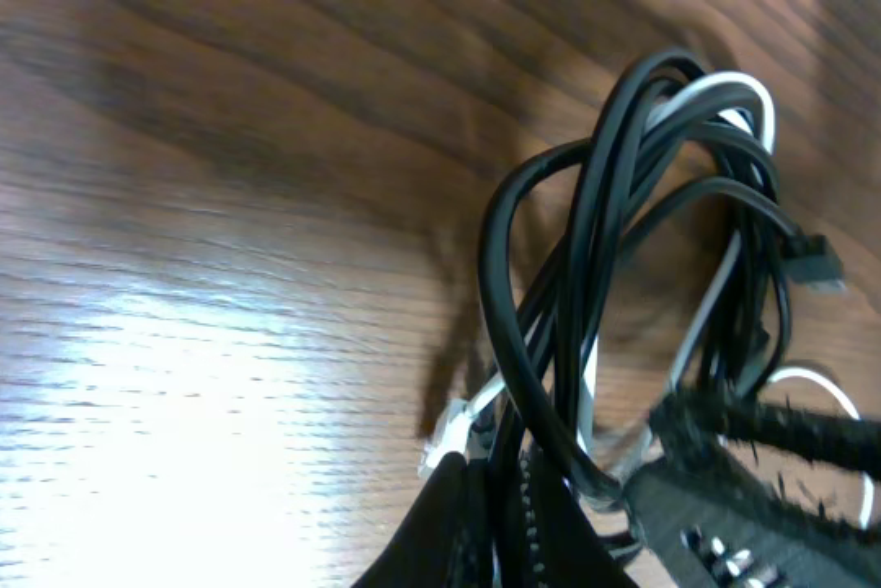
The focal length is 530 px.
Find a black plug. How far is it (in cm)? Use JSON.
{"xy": [813, 267], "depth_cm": 17.6}
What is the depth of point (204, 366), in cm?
11.4
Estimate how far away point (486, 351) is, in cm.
14.7
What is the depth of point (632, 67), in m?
0.122
